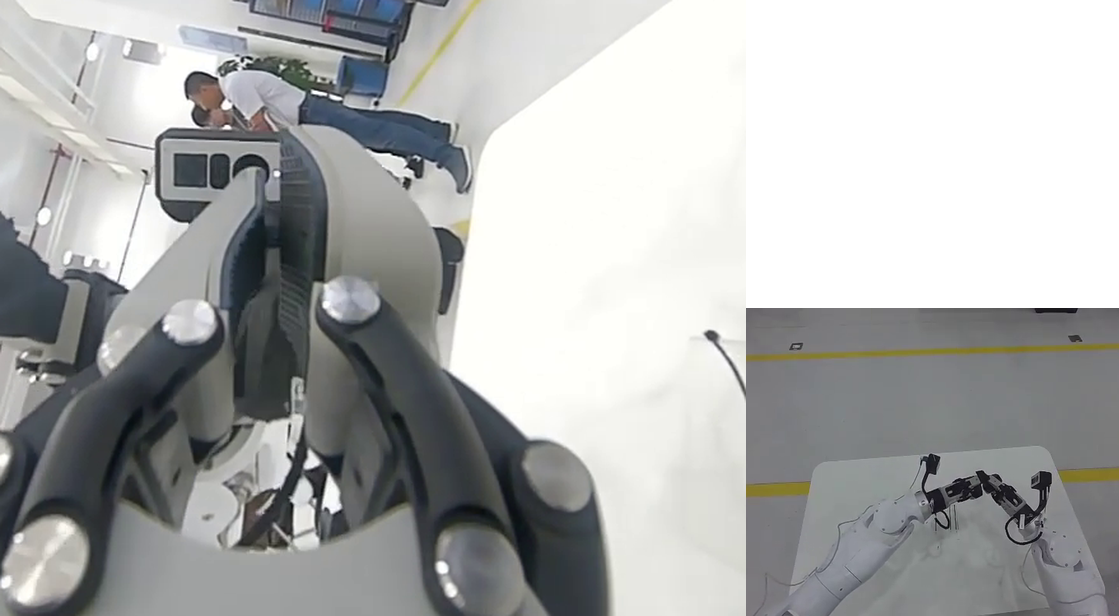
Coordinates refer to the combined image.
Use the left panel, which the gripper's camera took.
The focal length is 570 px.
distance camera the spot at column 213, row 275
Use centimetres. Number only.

9.4

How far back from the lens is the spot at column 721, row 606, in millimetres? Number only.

354

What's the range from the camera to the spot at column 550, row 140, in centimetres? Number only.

59.8

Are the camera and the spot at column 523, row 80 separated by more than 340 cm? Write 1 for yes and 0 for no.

0

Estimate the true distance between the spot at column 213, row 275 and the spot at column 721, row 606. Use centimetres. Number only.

34.8

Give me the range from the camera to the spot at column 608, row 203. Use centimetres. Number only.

48.3

